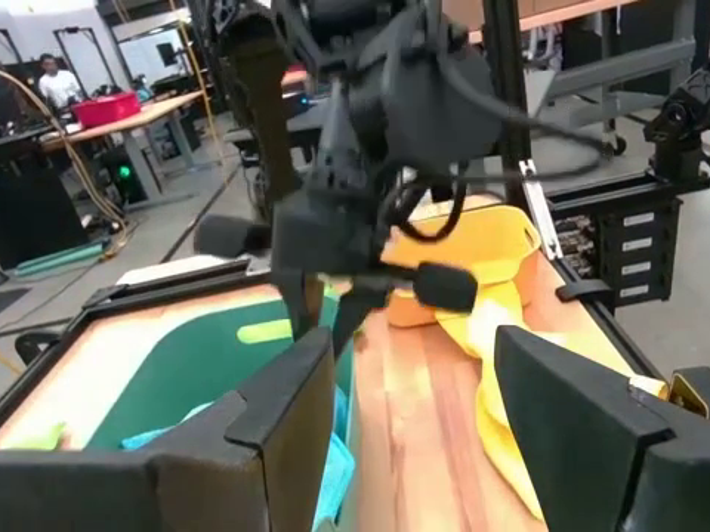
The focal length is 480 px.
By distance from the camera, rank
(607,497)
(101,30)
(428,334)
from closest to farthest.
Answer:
(607,497) → (428,334) → (101,30)

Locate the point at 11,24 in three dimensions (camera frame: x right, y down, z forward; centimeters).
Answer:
(-320.3, -225.5, 454.8)

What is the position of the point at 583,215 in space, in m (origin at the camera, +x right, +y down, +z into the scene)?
(0.361, -0.080, 0.744)

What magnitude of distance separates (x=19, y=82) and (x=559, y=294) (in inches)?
187.05

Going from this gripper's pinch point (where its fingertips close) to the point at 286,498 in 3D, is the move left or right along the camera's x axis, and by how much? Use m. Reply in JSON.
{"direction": "left", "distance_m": 0.024}

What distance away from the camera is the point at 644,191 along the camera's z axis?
2.351ft

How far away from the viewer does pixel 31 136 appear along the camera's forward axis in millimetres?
3884

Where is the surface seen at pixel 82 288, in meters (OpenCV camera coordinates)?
(-1.916, 0.162, 3.407)

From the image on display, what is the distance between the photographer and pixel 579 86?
2.545m

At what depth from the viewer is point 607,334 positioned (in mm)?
492

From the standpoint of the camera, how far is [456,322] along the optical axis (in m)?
0.513

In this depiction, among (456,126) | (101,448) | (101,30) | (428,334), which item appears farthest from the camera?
(101,30)

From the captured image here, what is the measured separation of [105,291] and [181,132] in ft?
16.739

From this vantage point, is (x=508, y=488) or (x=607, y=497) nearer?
(x=607, y=497)

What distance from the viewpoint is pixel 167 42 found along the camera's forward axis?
5.096 metres

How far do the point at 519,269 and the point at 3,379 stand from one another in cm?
298.5

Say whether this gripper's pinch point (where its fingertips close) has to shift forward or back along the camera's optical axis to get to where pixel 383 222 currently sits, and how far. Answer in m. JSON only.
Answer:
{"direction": "forward", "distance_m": 0.171}

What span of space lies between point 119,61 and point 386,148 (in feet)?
18.748

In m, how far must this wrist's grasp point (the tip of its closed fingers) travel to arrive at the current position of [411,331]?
0.476

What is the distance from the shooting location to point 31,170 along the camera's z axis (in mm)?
3859

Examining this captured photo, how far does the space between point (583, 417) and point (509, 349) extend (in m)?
0.027

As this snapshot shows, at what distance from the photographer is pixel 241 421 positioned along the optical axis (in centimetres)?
6.4

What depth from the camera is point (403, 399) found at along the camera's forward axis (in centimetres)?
48.2

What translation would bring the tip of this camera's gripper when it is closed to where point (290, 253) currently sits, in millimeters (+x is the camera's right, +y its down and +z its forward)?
(-47, -27, 146)

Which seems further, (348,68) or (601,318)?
(601,318)

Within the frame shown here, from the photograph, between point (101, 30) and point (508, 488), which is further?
point (101, 30)

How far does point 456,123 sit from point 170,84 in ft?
18.561
